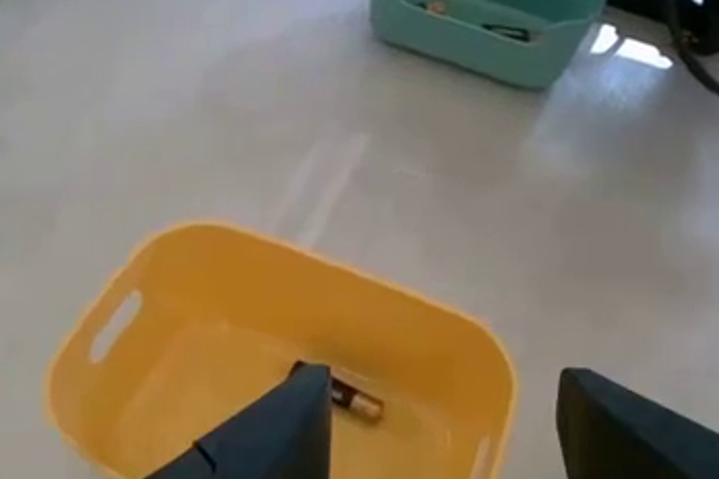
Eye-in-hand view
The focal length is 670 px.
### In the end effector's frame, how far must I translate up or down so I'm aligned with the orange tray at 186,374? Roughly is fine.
It's 8 cm down in the gripper's frame.

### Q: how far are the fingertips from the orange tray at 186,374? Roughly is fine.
Distance is 20 cm.

